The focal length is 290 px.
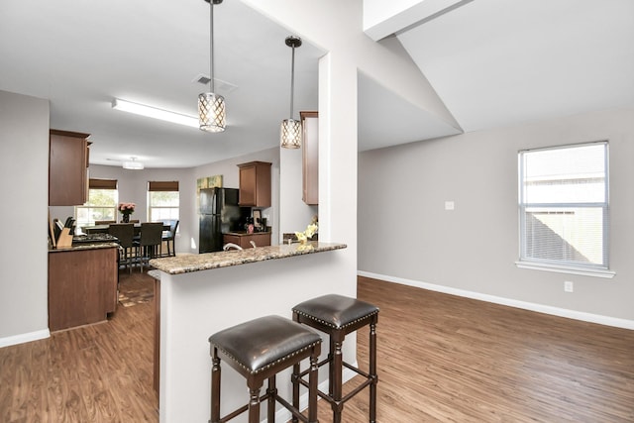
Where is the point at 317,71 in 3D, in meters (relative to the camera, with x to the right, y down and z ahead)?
(0.00, -1.20, 2.47)

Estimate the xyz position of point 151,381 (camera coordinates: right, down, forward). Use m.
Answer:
(-1.20, 1.24, 2.08)

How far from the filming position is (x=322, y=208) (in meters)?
2.07

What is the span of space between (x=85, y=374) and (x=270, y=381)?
1683 mm

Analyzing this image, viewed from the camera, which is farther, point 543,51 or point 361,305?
point 543,51

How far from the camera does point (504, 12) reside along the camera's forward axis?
2369 millimetres

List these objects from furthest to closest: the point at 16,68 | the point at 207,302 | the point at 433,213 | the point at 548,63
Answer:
the point at 433,213, the point at 548,63, the point at 16,68, the point at 207,302

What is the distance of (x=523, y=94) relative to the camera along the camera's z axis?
3201mm

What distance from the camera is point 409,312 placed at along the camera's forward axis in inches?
140

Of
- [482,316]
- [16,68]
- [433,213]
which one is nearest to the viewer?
[16,68]

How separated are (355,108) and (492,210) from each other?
282cm

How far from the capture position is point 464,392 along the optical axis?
6.53 feet

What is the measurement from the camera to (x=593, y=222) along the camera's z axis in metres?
3.26

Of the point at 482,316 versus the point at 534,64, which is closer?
the point at 534,64

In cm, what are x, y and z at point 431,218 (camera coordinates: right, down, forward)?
(181, 11, 454)

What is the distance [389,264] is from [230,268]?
3951mm

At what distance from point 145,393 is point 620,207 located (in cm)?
474

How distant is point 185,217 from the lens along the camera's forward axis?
26.9ft

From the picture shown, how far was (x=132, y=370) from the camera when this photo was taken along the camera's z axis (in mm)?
2236

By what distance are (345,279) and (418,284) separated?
294 centimetres

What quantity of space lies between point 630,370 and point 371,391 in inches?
88.7

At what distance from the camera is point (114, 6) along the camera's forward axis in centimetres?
166

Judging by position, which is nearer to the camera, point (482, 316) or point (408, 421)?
point (408, 421)
